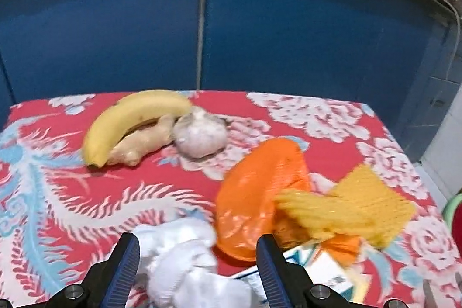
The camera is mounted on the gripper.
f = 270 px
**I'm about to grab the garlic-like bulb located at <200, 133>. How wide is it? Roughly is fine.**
About 2 in.

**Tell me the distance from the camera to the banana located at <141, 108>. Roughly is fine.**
About 11 in.

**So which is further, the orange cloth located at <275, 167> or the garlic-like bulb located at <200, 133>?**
The garlic-like bulb.

